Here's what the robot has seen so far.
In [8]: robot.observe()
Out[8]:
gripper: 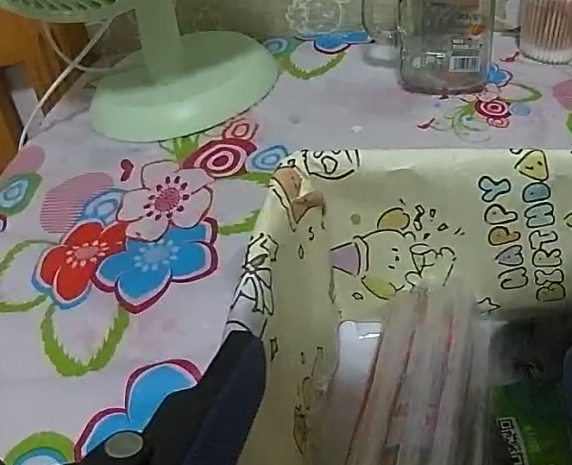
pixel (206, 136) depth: 39 cm
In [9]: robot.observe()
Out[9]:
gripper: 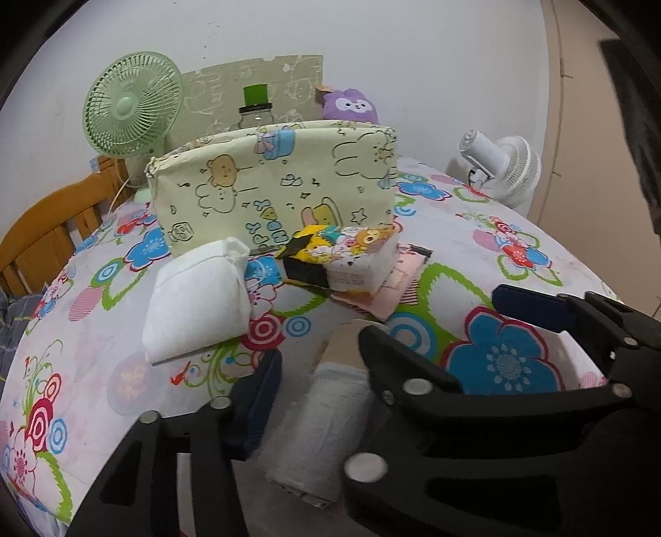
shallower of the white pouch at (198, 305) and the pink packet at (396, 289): the white pouch
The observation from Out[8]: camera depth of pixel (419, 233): 19 cm
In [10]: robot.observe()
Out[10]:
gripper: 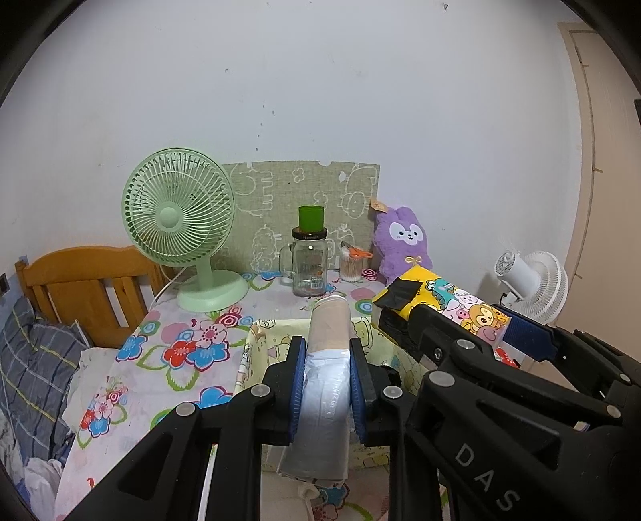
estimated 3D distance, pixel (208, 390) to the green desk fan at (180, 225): 26 cm
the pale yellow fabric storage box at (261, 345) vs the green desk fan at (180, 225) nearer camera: the pale yellow fabric storage box
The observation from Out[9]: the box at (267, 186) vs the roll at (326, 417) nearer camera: the roll
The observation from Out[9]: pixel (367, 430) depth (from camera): 10 cm
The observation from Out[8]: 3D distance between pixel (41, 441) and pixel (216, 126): 26 cm
